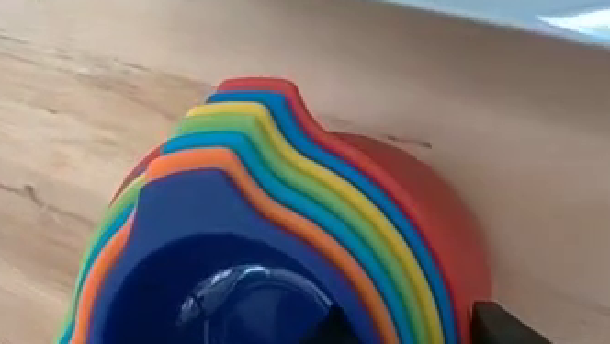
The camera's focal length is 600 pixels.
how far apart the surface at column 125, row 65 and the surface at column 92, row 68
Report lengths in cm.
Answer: approx. 1.4 cm
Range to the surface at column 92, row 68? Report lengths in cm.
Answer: approx. 20.4 cm
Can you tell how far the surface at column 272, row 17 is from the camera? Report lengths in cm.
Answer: approx. 17.1 cm
